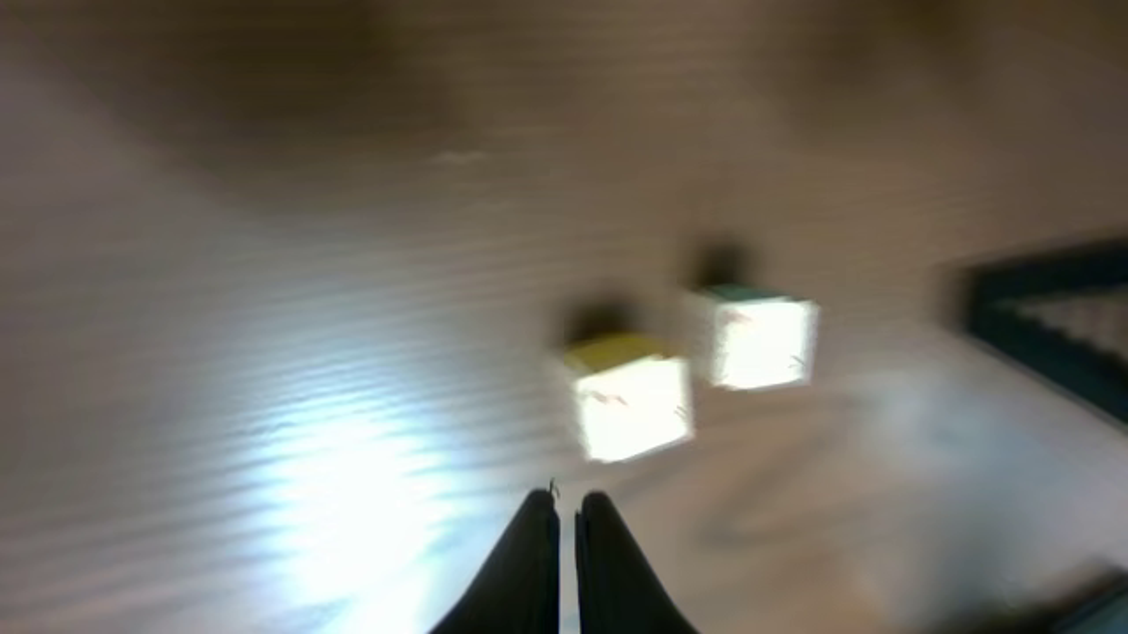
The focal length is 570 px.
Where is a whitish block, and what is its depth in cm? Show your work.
Location: (628, 381)
Opposite edges: (619, 336), (644, 453)
Apparent size = √((644 - 619)² + (453 - 336)²) = 120 px
Actual size ≈ 4.1 cm
Depth = focal length · actual size / apparent size = 570 · 4.1 / 120 = 19.5 cm
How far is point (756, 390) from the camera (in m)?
0.241
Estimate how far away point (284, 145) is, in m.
0.156
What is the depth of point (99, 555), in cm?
16.5
